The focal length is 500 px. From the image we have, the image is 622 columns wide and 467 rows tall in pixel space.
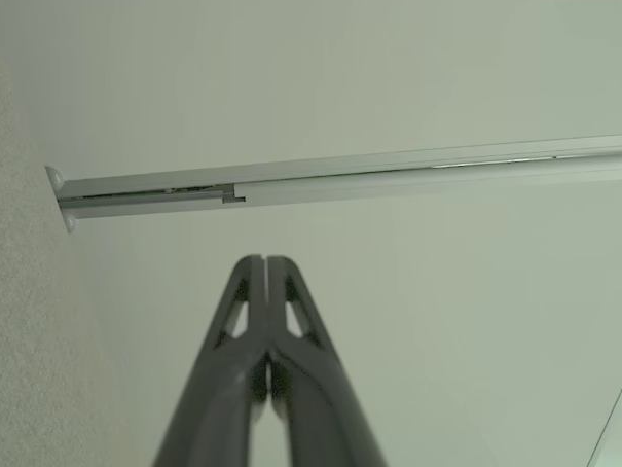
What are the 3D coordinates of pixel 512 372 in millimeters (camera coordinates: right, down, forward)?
(398, 277, 1022)

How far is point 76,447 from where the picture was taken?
35.3 centimetres

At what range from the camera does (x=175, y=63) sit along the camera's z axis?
2.124 feet

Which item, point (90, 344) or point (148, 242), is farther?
point (148, 242)

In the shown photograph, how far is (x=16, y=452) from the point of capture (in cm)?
26.7

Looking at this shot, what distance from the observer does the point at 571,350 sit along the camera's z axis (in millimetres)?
1003

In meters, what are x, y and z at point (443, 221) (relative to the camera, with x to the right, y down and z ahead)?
(0.210, -0.018, 0.820)

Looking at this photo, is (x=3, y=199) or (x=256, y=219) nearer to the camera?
(x=3, y=199)

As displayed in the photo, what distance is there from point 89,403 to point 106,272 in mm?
443

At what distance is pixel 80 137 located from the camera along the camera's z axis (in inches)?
26.85

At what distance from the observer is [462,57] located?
697 mm

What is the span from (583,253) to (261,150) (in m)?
0.573

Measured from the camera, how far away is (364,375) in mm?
986

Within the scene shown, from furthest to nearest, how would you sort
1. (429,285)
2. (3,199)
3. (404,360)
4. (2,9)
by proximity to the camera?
(404,360), (429,285), (2,9), (3,199)

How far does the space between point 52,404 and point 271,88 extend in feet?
1.610

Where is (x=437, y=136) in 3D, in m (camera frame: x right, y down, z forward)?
(0.185, -0.142, 0.755)

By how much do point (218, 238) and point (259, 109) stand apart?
0.713ft

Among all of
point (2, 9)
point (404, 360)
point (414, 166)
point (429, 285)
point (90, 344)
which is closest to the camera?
point (90, 344)

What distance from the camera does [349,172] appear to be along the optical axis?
767mm

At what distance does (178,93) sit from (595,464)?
1249 mm

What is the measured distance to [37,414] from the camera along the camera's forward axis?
0.975ft

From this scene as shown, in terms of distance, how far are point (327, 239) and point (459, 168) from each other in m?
0.229

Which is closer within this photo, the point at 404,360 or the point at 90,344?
the point at 90,344
